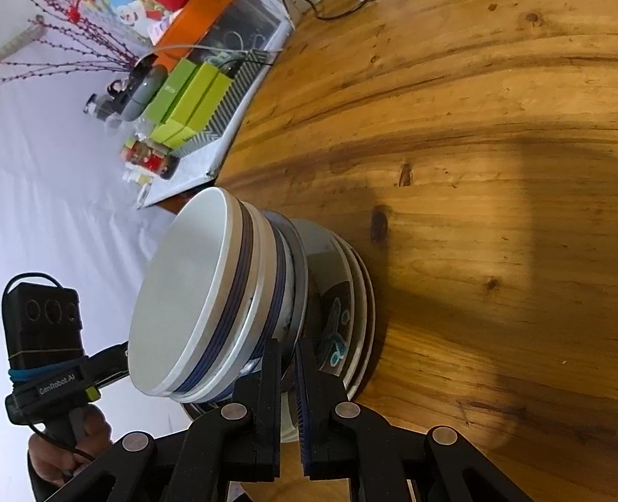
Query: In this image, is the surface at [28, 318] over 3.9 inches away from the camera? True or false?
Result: true
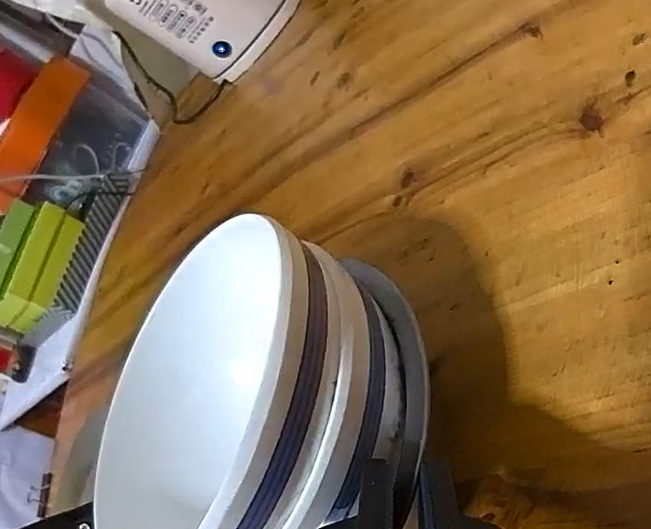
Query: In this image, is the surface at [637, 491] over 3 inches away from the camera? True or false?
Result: true
